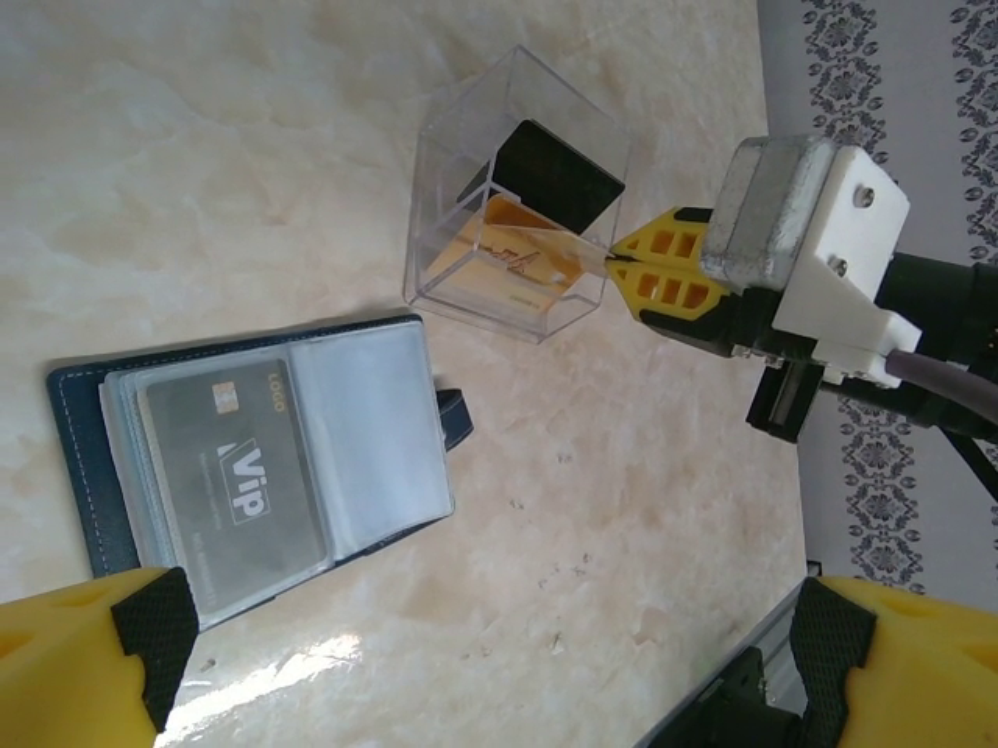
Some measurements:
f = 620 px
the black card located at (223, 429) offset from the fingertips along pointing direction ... 0.13 m
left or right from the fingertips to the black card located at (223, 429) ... Left
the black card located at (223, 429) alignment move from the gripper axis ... Left by 0.10 m, down by 0.05 m
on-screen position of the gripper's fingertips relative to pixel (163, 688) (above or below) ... Above
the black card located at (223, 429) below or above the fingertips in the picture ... Above
